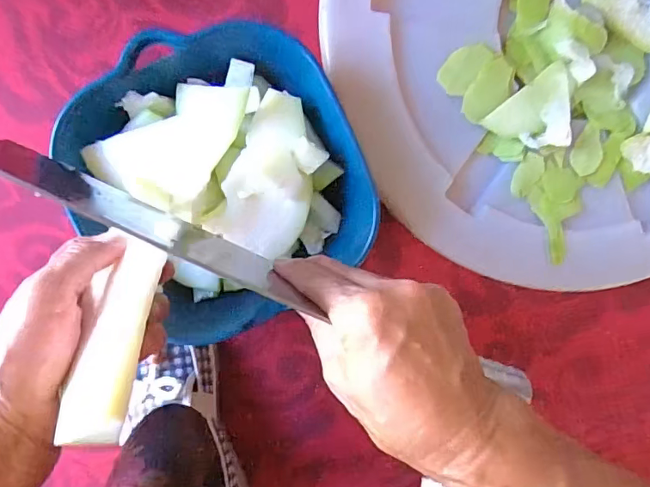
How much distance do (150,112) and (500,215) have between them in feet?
1.029

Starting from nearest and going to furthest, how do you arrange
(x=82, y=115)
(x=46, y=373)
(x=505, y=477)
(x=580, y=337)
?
(x=505, y=477) → (x=46, y=373) → (x=82, y=115) → (x=580, y=337)

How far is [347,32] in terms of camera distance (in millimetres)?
413

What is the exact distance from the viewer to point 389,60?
1.378ft

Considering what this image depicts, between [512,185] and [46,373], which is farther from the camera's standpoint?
[512,185]

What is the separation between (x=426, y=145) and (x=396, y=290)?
0.762ft

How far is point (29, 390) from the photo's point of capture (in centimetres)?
23.7

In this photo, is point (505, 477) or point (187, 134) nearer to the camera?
point (505, 477)

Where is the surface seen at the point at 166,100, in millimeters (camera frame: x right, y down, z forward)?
(-126, -113, 387)

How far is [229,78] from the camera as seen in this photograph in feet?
1.288

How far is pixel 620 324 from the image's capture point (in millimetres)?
496

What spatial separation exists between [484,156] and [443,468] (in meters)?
0.303

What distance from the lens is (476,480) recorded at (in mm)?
218

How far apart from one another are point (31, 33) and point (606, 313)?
0.589 meters

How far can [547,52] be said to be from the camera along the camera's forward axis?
1.475 feet

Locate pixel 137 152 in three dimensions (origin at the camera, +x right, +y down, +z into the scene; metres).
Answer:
(-0.142, -0.069, 0.367)

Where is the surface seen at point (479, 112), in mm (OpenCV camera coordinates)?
(137, -116, 438)

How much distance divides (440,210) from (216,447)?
0.280 m

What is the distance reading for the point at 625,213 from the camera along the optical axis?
467 mm

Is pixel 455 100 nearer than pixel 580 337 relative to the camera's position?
Yes

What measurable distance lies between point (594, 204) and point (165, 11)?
0.426 metres

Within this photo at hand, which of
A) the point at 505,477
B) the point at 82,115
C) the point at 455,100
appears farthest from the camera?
the point at 455,100

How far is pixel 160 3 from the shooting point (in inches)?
16.85
